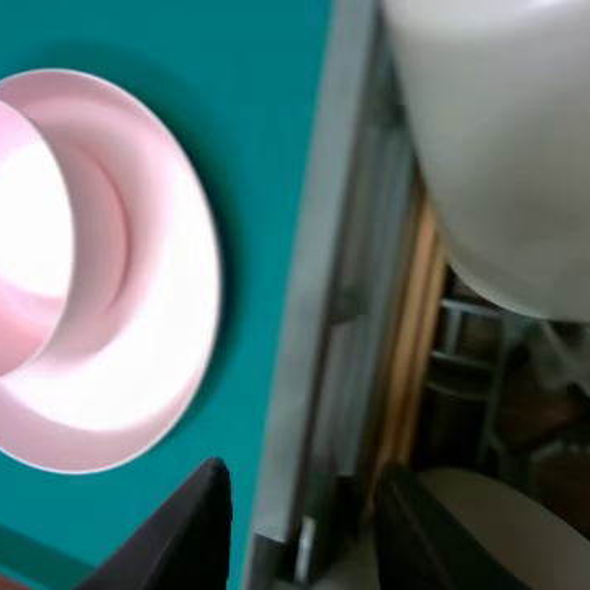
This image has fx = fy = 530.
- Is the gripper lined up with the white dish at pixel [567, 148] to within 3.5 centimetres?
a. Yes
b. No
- b
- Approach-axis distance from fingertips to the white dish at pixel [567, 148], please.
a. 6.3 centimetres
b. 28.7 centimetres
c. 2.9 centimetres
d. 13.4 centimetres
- c
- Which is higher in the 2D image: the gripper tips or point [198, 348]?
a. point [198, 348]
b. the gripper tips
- a
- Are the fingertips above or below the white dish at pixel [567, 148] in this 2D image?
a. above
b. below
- b
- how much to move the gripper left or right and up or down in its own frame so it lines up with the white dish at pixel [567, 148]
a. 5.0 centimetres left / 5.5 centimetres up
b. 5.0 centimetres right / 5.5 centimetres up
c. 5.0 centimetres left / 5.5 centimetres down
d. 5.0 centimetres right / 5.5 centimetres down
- b
